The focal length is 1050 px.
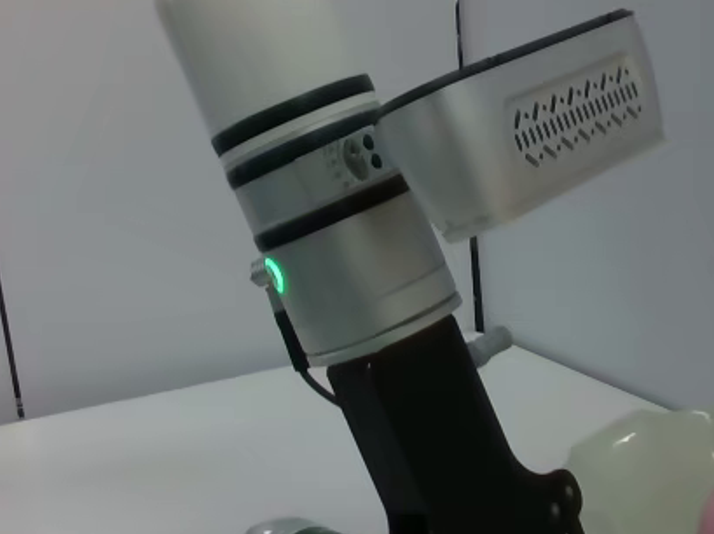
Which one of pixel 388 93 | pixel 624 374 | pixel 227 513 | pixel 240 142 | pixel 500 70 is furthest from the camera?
pixel 388 93

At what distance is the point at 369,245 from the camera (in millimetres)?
322

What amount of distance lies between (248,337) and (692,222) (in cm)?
39.7

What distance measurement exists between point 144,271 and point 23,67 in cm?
18.5

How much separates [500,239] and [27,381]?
0.416m

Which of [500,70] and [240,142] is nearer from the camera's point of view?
[500,70]

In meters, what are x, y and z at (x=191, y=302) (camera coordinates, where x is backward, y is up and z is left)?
(-0.893, -0.030, 0.140)

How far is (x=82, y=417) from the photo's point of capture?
2.692ft

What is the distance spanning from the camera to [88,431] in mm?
788

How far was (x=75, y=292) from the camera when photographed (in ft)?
2.827

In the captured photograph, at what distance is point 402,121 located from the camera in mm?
294

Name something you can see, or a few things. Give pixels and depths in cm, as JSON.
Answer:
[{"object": "pale green fruit plate", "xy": [662, 463], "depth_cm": 55.5}]

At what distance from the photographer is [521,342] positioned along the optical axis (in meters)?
0.924

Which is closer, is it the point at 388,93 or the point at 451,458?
the point at 451,458

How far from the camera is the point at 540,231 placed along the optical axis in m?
0.863

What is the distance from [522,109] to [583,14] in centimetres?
49.6

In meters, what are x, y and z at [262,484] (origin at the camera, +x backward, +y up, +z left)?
(-0.663, -0.137, 0.059)

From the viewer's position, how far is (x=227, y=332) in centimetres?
90.8
